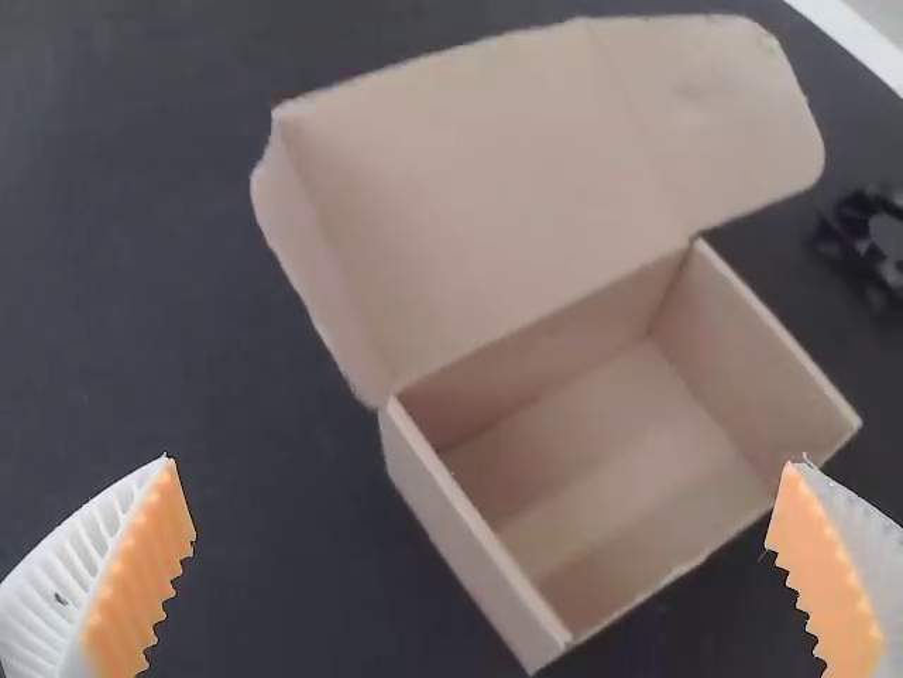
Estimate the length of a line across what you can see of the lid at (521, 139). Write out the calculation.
Real span ≈ 12.4 cm
Opposite edges: (473, 45), (597, 288)
Span in the image = √((597 - 473)² + (288 - 45)²) = 273 px
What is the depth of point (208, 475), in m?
0.374
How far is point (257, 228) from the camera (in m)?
0.466
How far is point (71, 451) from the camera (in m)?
0.370
